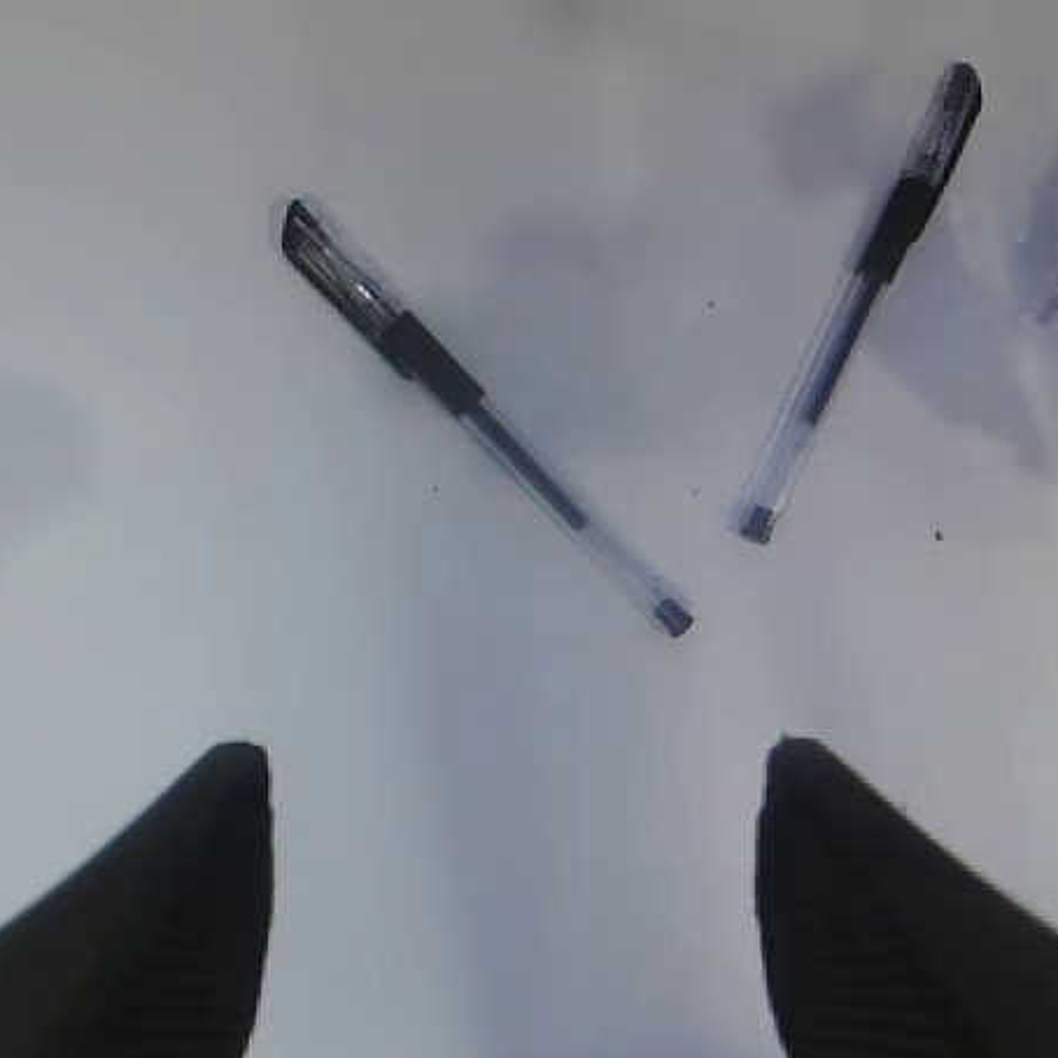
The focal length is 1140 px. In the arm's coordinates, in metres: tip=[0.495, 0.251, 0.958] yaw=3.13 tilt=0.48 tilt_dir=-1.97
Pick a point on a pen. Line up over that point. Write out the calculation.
Pen: pixel (327, 257)
Going straight down, the gripper lands at: (373, 690)
Gap right in the image ≈ -0.015 m
Gap up in the image ≈ 0.112 m
Image right, in the arm's axes = (cos(yaw), sin(yaw)) = (cos(3.13), sin(3.13)) = (-1.000, 0.012)
Image up, in the arm's axes = (-sin(yaw), cos(yaw)) = (-0.012, -1.000)
Move = gap right × image right + gap up × image up = -0.015 × (-1.000, 0.012) + 0.112 × (-0.012, -1.000) = (0.014, -0.112) m
New position = tip + move = (0.495, 0.251) + (0.014, -0.112) = (0.509, 0.139) m
Length of the move = √(0.014² + (-0.112)²) = 0.113 m
Lined up before moving (within 0.02 m)? 0.113 ≥ 0.02, so no
